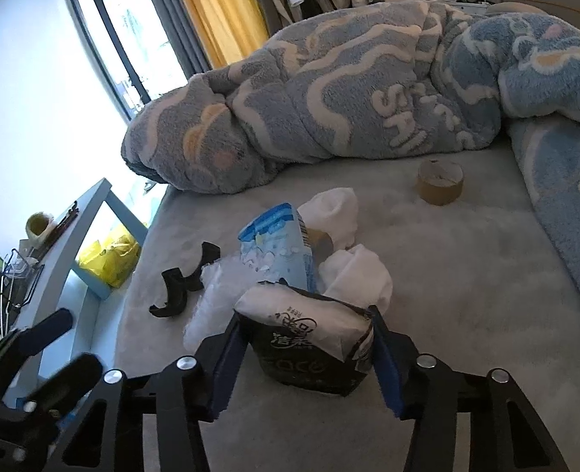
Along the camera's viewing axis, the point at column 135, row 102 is 1.807 meters out.
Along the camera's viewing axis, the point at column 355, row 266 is 0.129 meters out.
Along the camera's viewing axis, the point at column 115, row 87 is 1.616 meters out.
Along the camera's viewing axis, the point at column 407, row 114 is 0.251 meters out.
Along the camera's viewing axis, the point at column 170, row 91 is 0.266 meters out.
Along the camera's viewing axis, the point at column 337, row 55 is 0.263 meters out.
